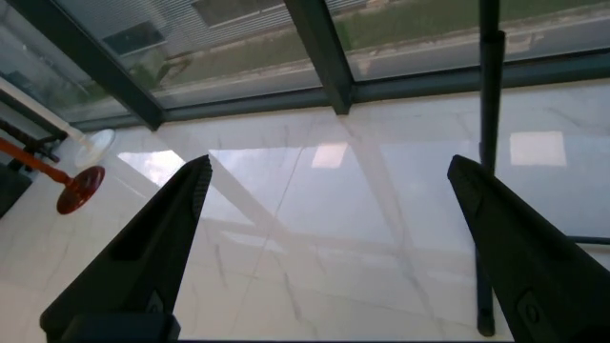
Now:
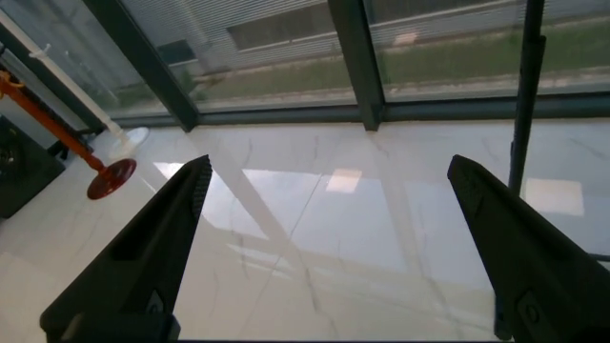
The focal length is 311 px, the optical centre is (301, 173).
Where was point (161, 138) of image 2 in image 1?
[128, 140]
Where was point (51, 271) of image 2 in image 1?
[30, 295]
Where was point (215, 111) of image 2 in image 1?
[180, 106]
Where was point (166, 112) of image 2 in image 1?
[127, 112]
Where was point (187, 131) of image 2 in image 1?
[153, 129]
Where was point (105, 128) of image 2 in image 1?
[66, 134]
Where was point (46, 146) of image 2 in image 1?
[6, 162]
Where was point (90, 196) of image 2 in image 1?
[60, 211]
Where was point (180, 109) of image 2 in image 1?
[141, 106]
